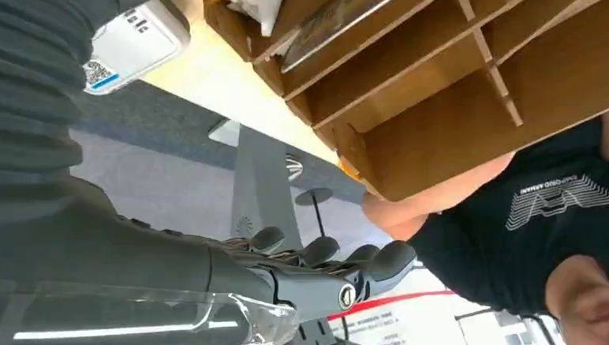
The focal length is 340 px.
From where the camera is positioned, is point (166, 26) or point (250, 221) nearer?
point (166, 26)

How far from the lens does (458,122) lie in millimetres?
225

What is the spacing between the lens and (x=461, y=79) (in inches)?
9.07

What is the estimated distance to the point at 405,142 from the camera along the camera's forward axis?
24.3 centimetres

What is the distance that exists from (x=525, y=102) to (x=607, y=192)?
714 millimetres

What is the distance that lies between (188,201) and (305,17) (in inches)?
84.98

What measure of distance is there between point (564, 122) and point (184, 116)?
57.25 inches

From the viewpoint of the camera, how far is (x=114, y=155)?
1591 millimetres

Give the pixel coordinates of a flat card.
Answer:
(342, 17)

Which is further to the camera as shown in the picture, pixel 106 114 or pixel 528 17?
pixel 106 114

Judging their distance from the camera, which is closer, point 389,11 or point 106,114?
point 389,11

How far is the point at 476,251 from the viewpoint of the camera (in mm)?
709

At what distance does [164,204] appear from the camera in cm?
212.3

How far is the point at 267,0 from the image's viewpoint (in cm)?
16.6

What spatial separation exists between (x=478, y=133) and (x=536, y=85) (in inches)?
1.69

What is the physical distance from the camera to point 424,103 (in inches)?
9.55

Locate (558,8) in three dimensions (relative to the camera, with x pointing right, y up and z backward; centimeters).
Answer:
(12.0, 7.8, -15.7)

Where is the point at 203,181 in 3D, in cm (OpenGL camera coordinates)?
(-58.3, -5.5, -199.5)
